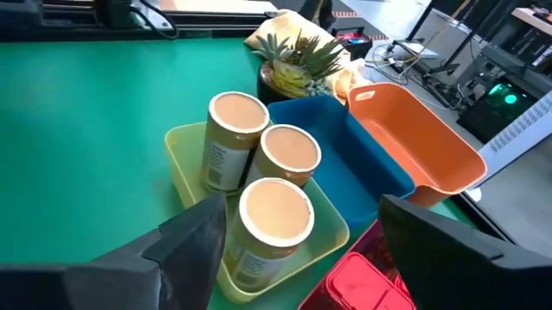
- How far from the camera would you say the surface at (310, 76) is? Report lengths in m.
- 0.418 m.
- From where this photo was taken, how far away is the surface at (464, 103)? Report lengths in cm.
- 268.0 cm.
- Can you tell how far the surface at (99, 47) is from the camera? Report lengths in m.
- 0.435 m.
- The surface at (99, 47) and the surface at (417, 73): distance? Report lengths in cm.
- 320.8 cm.
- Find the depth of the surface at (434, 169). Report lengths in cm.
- 45.8 cm.
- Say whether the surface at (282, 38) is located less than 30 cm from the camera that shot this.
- No.
